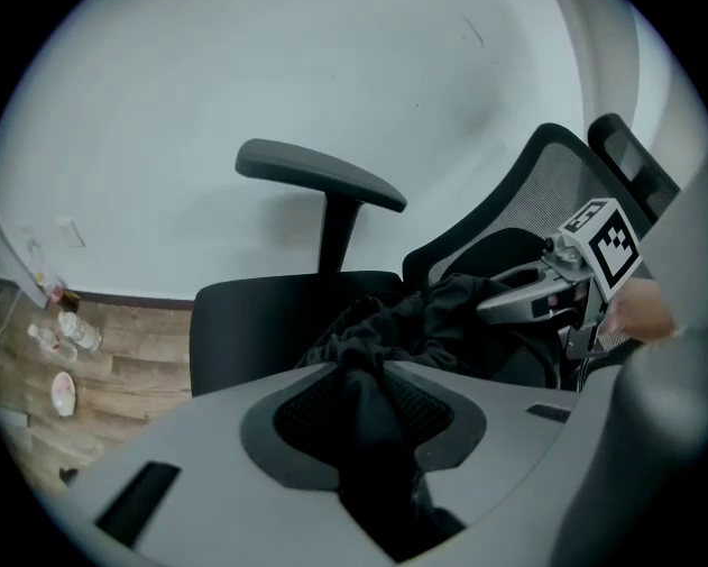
<question>what is distance of the surface at column 307, row 143 to the camera
Use centimetres. Roughly is fine. Digits only.</question>
<answer>22</answer>
<question>What's the depth to the surface at column 229, row 272, in centimetres? Roughly is fine. Digits only.</question>
<answer>41</answer>
<question>what is distance between the surface at column 251, row 220 and the surface at column 248, row 258
Use centimetres. Roughly is fine. Digits only.</question>
<answer>12</answer>
<question>How much is the distance from the surface at column 307, row 143 to the surface at column 229, row 272, in centimetres? Roughly is fine. Digits only.</question>
<answer>38</answer>
<question>Next, the distance between the surface at column 265, row 153 and the surface at column 296, row 264. Use centimetres. Roughly is fine. Digits only.</question>
<answer>35</answer>
